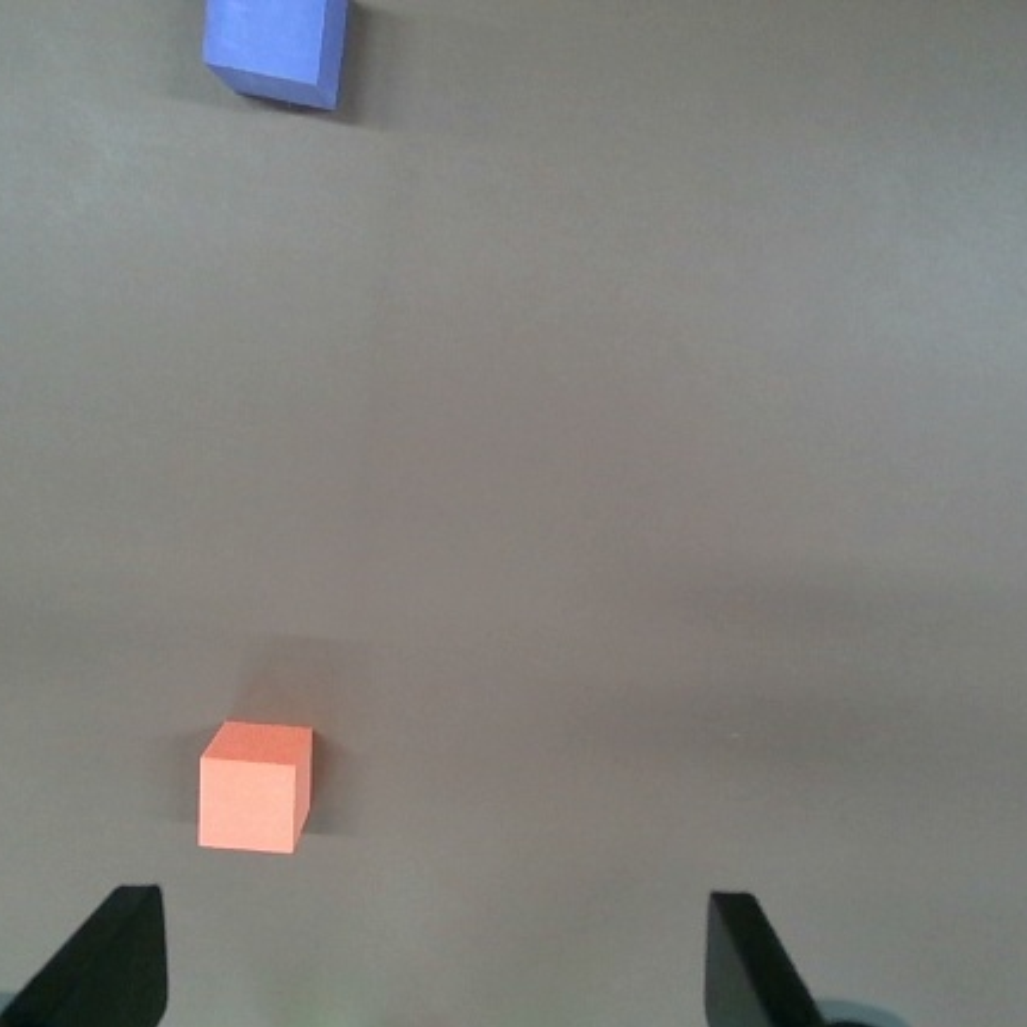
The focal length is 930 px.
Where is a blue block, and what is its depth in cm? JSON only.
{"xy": [275, 48], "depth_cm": 47.1}
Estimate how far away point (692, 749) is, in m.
0.645
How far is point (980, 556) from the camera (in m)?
0.614
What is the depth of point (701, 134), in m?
0.542
